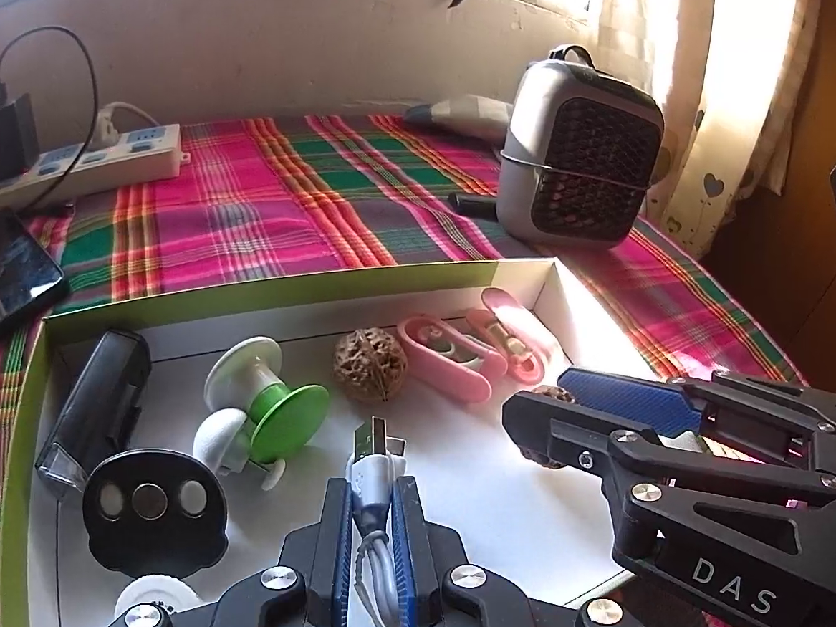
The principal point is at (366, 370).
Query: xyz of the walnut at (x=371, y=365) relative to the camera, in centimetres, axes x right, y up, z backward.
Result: (0.1, 0.5, -16.2)
